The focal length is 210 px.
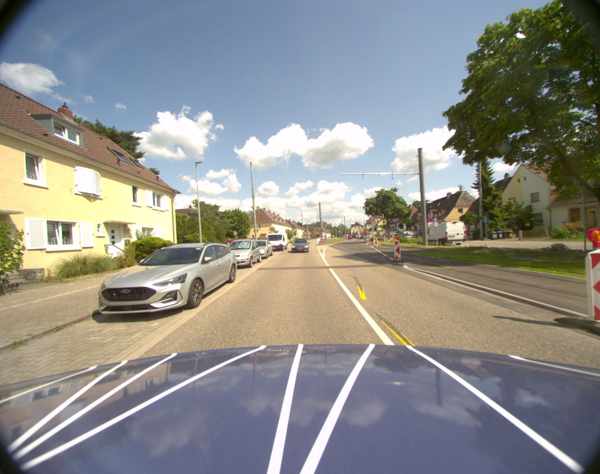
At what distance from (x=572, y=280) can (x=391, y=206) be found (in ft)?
112

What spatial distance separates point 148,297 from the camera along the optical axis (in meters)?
3.93

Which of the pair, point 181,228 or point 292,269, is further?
point 181,228

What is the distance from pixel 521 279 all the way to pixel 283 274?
28.8 ft

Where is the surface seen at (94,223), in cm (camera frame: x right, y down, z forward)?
(-1158, -86, 1178)

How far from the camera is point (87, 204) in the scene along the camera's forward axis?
11.5m

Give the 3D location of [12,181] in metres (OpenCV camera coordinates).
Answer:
(-11.70, -2.33, 8.53)

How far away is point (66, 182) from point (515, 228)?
148 feet

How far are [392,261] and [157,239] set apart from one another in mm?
15668

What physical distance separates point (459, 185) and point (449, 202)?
22388mm

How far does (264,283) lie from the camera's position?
797cm

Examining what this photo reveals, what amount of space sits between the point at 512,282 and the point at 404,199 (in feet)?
121

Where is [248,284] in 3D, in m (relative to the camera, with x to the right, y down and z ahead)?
(-1.95, 1.67, 7.74)

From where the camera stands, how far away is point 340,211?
50754 mm

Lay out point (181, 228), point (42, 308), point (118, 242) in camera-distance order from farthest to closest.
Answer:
point (181, 228) > point (118, 242) > point (42, 308)

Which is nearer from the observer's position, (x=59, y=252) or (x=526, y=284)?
(x=526, y=284)

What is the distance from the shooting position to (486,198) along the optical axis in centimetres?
2694

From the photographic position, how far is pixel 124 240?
13760 mm

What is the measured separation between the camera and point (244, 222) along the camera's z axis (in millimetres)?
56757

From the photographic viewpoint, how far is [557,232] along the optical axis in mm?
20436

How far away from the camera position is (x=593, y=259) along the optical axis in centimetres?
898

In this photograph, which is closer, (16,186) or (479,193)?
(16,186)

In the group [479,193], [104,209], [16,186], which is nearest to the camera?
[16,186]
